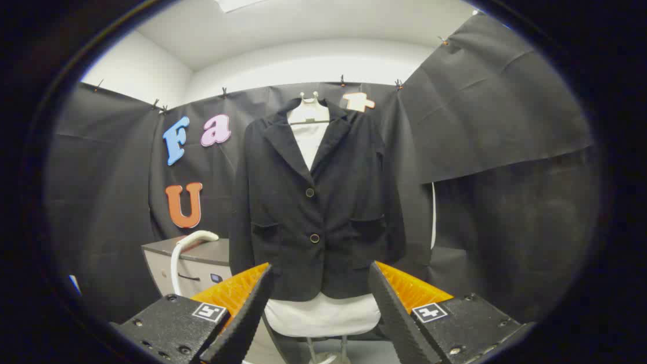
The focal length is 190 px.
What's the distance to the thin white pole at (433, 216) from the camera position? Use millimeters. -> 918 mm
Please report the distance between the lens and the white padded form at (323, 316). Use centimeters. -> 36.7 cm
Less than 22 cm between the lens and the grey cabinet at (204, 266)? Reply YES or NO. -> NO
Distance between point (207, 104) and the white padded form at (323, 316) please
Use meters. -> 1.436 m
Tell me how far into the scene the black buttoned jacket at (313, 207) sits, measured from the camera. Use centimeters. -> 44.7 cm
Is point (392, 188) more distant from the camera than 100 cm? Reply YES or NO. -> NO
